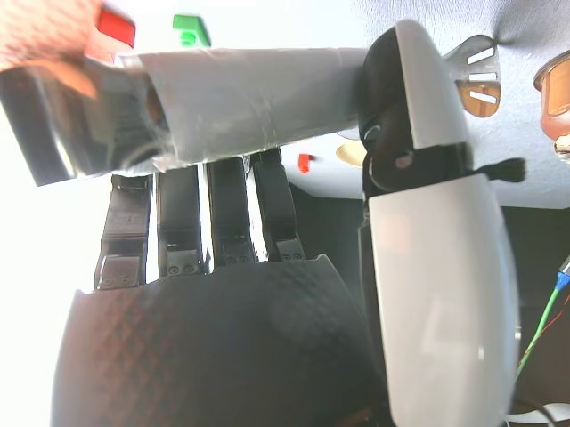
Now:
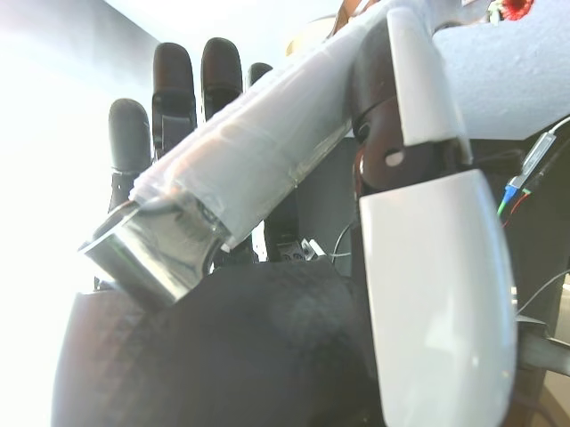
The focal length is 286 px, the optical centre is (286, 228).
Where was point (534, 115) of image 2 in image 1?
out of view
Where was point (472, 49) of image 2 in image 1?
[528, 149]
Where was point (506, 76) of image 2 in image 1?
[558, 167]
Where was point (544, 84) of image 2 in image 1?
out of view
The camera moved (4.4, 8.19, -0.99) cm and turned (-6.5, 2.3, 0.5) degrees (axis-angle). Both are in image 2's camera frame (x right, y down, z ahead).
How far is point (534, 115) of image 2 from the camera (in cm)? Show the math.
Same point in image 1: out of view, so can't triangulate
Estimated depth ≈ 45.7 cm
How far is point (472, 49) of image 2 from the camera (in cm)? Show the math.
Same point in image 1: (528, 149)
Lens distortion: too large to triangulate
Estimated depth ≈ 31.1 cm
